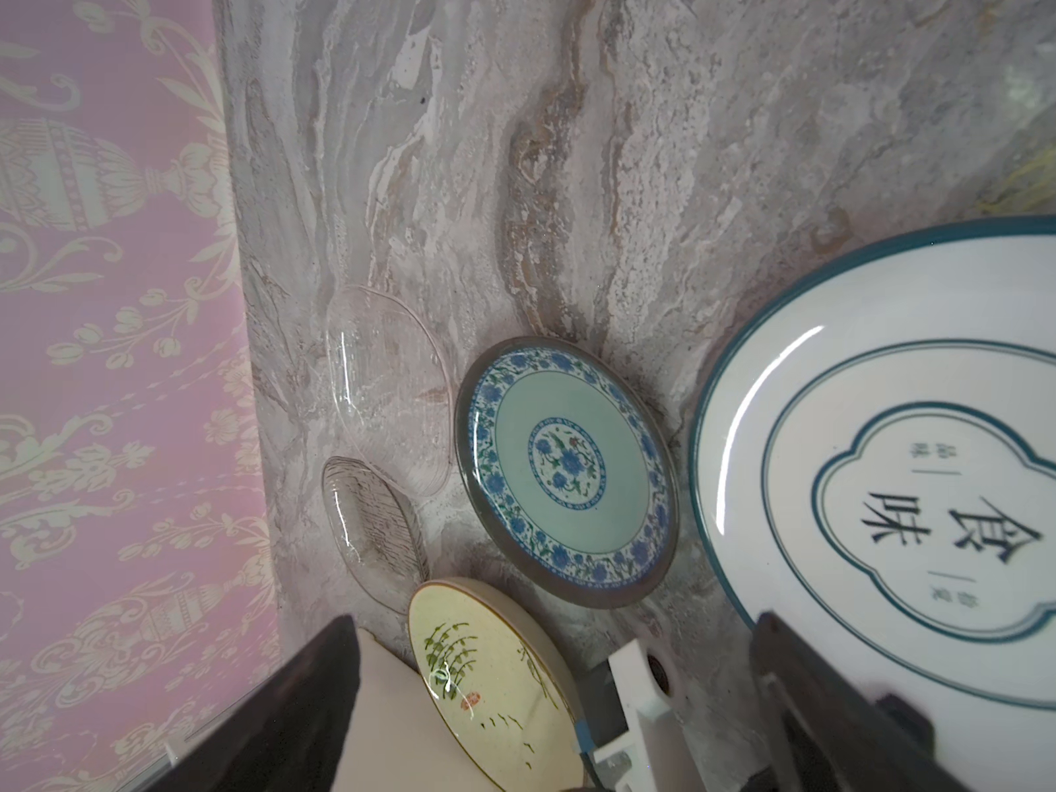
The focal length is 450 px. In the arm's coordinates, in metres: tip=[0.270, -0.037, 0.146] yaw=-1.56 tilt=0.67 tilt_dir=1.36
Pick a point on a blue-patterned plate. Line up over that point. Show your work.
Blue-patterned plate: at (566, 469)
Spot straight below the gripper: (729, 429)
Gap right in the image ≈ -0.089 m
Gap up in the image ≈ -0.049 m
Image right, in the arm's axes = (cos(yaw), sin(yaw)) = (cos(-1.56), sin(-1.56)) = (0.011, -1.000)
Image up, in the arm's axes = (-sin(yaw), cos(yaw)) = (1.000, 0.011)
Move = gap right × image right + gap up × image up = -0.089 × (0.011, -1.000) + (-0.049) × (1.000, 0.011) = (-0.050, 0.088) m
Goal = tip + move = (0.270, -0.037) + (-0.050, 0.088) = (0.220, 0.051) m
Length of the move = √((-0.050)² + 0.088²) = 0.101 m
Lined up before moving (within 0.02 m)? 0.101 ≥ 0.02, so no
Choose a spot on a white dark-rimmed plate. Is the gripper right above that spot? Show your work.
White dark-rimmed plate: at (942, 480)
Spot straight below the gripper: (729, 429)
Gap right in the image ≈ 0.071 m
Gap up in the image ≈ -0.002 m
Image right, in the arm's axes = (cos(yaw), sin(yaw)) = (cos(-1.56), sin(-1.56)) = (0.011, -1.000)
Image up, in the arm's axes = (-sin(yaw), cos(yaw)) = (1.000, 0.011)
Move = gap right × image right + gap up × image up = 0.071 × (0.011, -1.000) + (-0.002) × (1.000, 0.011) = (-0.001, -0.071) m
Goal = tip + move = (0.270, -0.037) + (-0.001, -0.071) = (0.269, -0.108) m
Length of the move = √((-0.001)² + (-0.071)²) = 0.071 m
Lined up (within 0.02 m)? 0.071 ≥ 0.02, so no
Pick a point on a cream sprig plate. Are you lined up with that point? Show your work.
Cream sprig plate: at (490, 678)
Spot straight below the gripper: (729, 429)
Gap right in the image ≈ -0.164 m
Gap up in the image ≈ -0.258 m
Image right, in the arm's axes = (cos(yaw), sin(yaw)) = (cos(-1.56), sin(-1.56)) = (0.011, -1.000)
Image up, in the arm's axes = (-sin(yaw), cos(yaw)) = (1.000, 0.011)
Move = gap right × image right + gap up × image up = -0.164 × (0.011, -1.000) + (-0.258) × (1.000, 0.011) = (-0.260, 0.161) m
Goal = tip + move = (0.270, -0.037) + (-0.260, 0.161) = (0.010, 0.124) m
Length of the move = √((-0.260)² + 0.161²) = 0.306 m
Lined up (within 0.02 m)? 0.306 ≥ 0.02, so no
